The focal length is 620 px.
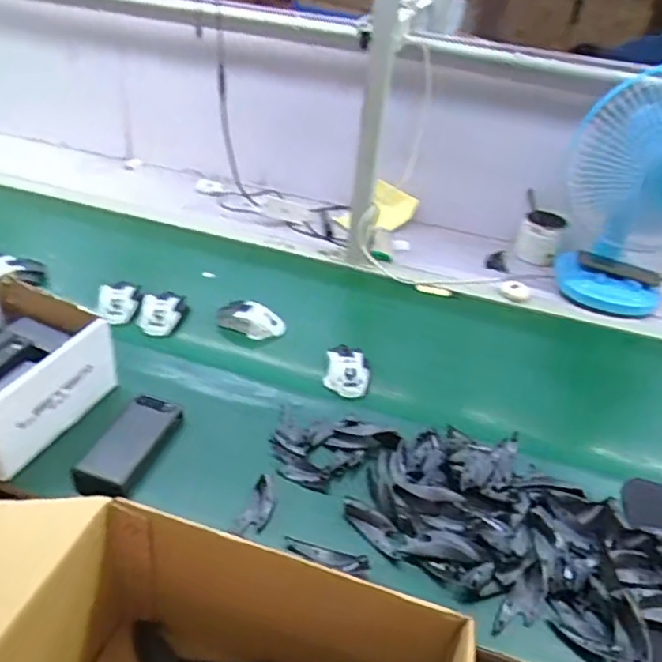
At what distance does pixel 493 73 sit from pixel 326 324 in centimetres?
68.6

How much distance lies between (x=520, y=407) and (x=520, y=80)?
2.329ft

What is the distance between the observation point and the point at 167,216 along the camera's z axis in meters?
1.42

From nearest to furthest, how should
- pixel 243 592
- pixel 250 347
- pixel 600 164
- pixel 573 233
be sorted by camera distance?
pixel 243 592
pixel 250 347
pixel 600 164
pixel 573 233

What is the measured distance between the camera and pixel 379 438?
0.83 meters

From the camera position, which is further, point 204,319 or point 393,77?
point 393,77

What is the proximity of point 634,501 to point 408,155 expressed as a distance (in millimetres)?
882

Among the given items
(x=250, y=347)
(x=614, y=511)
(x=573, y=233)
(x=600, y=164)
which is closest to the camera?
(x=614, y=511)

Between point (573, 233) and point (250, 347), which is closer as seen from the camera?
point (250, 347)

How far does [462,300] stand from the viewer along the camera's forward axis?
1.23 metres

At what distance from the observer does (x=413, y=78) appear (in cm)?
122.5

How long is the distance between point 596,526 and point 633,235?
27.06 inches

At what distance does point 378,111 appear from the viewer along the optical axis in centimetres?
127.9

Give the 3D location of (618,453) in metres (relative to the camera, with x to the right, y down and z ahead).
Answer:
(0.506, 0.217, 1.087)

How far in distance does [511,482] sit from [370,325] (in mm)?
450

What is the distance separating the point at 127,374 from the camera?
37.14 inches

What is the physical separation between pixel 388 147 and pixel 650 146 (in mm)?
522

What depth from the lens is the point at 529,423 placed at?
110.1 centimetres

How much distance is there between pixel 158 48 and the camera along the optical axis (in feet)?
4.25

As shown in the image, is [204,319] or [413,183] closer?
[204,319]

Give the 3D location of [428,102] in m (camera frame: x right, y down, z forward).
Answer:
(0.200, -0.469, 1.264)

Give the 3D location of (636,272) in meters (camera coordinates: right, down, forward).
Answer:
(0.633, -0.122, 1.279)

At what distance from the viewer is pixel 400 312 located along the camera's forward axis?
1.18 m
